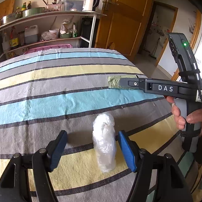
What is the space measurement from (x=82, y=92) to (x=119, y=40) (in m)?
1.253

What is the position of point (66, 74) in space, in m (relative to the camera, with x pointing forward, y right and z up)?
(0.203, -0.079, 0.063)

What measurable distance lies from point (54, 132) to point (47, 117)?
2.8 centimetres

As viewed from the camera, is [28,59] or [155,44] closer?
[28,59]

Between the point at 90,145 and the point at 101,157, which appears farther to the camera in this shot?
the point at 90,145

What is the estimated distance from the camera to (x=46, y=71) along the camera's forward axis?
19.8 centimetres

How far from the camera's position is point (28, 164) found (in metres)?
0.049

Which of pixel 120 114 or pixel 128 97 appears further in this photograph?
pixel 128 97

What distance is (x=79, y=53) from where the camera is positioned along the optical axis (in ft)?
0.985

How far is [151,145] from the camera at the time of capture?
0.131m

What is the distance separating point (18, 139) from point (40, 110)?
0.061m

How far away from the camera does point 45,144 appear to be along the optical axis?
0.324ft

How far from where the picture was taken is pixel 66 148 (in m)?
0.103

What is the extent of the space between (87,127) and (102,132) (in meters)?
0.034

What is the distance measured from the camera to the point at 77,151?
0.105 meters

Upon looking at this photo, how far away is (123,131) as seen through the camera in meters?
0.110

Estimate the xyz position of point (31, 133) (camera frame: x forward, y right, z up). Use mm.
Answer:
(102, -96, -44)
